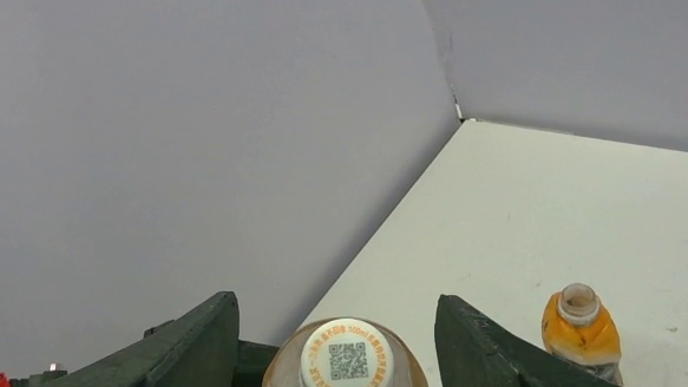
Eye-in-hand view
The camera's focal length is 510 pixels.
Consider two claims. First: the printed code is farther from the lens than the orange bottle seen at (576, 326). Second: the orange bottle seen at (576, 326) is farther from the lens than the printed code. Which one is correct, the second claim or the first claim?
(A) the second claim
(B) the first claim
(A)

Dragging the orange bottle seen at (576, 326) to the left in the image: toward the centre or away from the centre?
(A) toward the centre
(B) away from the centre
(A)

If they were exactly equal in size, which would fill more of the frame: the orange bottle seen at (576, 326) or the printed code?
(A) the printed code
(B) the orange bottle
(A)

If the arm must grab whichever item is horizontally nearer the left edge of the image, which does it take, the printed code or the orange bottle seen at (576, 326)?
(A) the orange bottle
(B) the printed code
(B)

